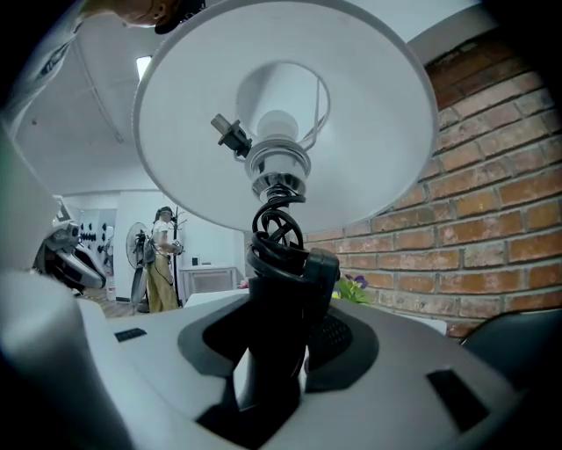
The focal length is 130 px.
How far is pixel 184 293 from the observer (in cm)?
148.4

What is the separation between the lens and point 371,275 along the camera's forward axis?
37.8cm

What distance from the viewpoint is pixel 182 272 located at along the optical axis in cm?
145.8

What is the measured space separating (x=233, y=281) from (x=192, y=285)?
70.2 centimetres

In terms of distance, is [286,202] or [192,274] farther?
[192,274]

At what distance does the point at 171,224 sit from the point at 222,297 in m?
2.089

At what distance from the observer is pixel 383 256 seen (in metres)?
0.347

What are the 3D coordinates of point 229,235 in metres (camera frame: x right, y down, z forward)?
(-0.953, 0.184, 2.335)

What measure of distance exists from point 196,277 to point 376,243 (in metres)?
2.258

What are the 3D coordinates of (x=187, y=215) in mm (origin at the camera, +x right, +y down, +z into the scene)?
(-1686, -167, 2087)

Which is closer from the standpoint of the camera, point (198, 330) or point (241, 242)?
point (198, 330)

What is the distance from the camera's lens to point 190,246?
6.647 feet

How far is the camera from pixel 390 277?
31.9 centimetres

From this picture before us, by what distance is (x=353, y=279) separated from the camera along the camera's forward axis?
10.10 inches

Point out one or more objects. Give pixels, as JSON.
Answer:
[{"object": "plug", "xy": [231, 134]}, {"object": "table lamp", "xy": [279, 171]}]

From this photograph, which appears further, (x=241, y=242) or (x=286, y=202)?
(x=241, y=242)

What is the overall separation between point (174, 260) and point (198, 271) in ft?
2.214

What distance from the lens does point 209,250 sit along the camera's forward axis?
2.144 m
